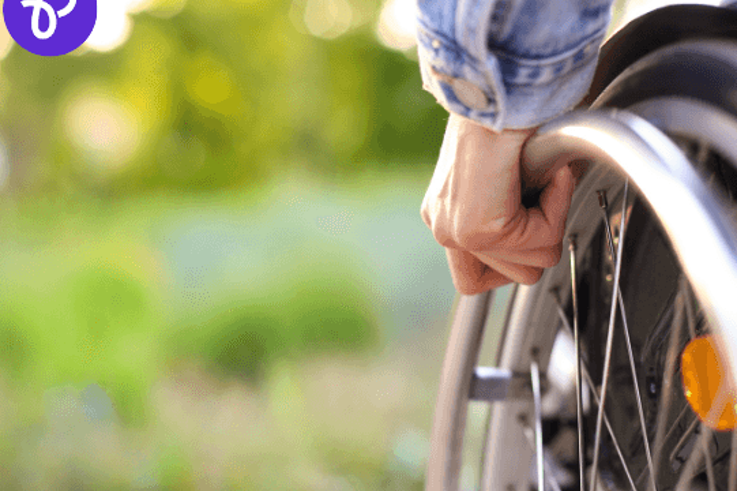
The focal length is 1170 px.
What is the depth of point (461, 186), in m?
0.780
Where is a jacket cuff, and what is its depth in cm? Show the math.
Location: (506, 82)
Endpoints: (421, 77), (589, 85)
Size in the image = sqrt((589 - 421)^2 + (85 - 77)^2) = 168 px
Real size ≈ 10.5 cm
Depth = focal length * real size / size in the image = 1170 * 10.5 / 168 = 73.1 cm
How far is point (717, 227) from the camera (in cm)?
57.4
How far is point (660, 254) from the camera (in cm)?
81.5
